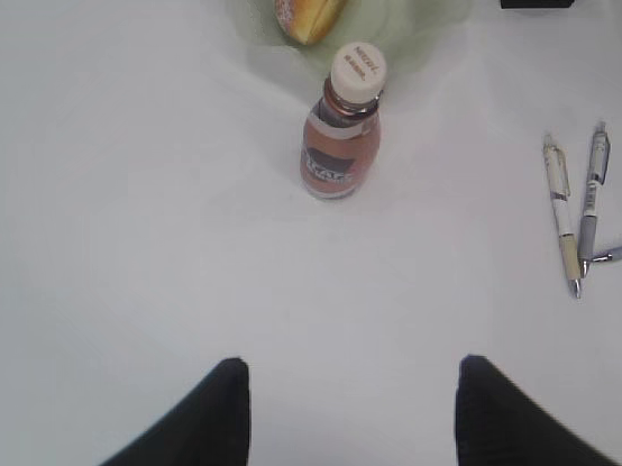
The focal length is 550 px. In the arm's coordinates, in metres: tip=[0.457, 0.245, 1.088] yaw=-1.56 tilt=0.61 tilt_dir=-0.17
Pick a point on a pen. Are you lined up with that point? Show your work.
Pen: at (554, 156)
Spot straight below the gripper: (294, 385)
Offset right in the picture ≈ 0.227 m
Offset up in the picture ≈ 0.205 m
Picture right, in the arm's axes = (cos(yaw), sin(yaw)) = (cos(-1.56), sin(-1.56)) = (0.011, -1.000)
Picture up, in the arm's axes = (-sin(yaw), cos(yaw)) = (1.000, 0.011)
Move = offset right · picture right + offset up · picture up = 0.227 · (0.011, -1.000) + 0.205 · (1.000, 0.011) = (0.207, -0.225) m
New position = tip + move = (0.457, 0.245) + (0.207, -0.225) = (0.664, 0.020) m
Distance to move = √(0.207² + (-0.225)²) = 0.306 m
Lined up (within 0.02 m)? 0.306 ≥ 0.02, so no
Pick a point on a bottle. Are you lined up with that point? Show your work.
Bottle: at (341, 129)
Spot straight below the gripper: (294, 385)
Offset right in the picture ≈ 0.021 m
Offset up in the picture ≈ 0.164 m
Picture right, in the arm's axes = (cos(yaw), sin(yaw)) = (cos(-1.56), sin(-1.56)) = (0.011, -1.000)
Picture up, in the arm's axes = (-sin(yaw), cos(yaw)) = (1.000, 0.011)
Move = offset right · picture right + offset up · picture up = 0.021 · (0.011, -1.000) + 0.164 · (1.000, 0.011) = (0.164, -0.019) m
New position = tip + move = (0.457, 0.245) + (0.164, -0.019) = (0.621, 0.226) m
Distance to move = √(0.164² + (-0.019)²) = 0.165 m
Lined up (within 0.02 m)? 0.165 ≥ 0.02, so no
